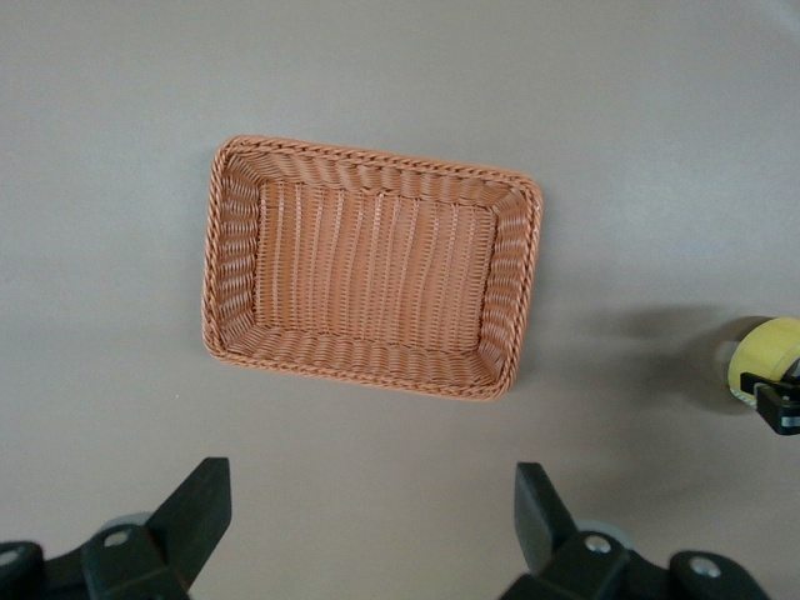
Q1. Would the brown basket located at (370,268) go between two walls 10 cm apart? Return a boolean.
A1. false

Q2. Looking at this picture, how long is the brown basket located at (370,268)? Reply in plain English.
A2. Along its longest axis, the brown basket located at (370,268) measures 34.5 cm.

